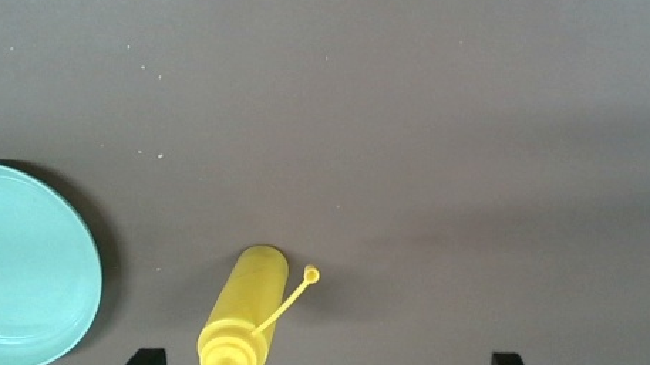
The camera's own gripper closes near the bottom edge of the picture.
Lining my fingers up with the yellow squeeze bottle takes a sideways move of 77 millimetres to the left.
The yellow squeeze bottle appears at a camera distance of 362 millimetres.
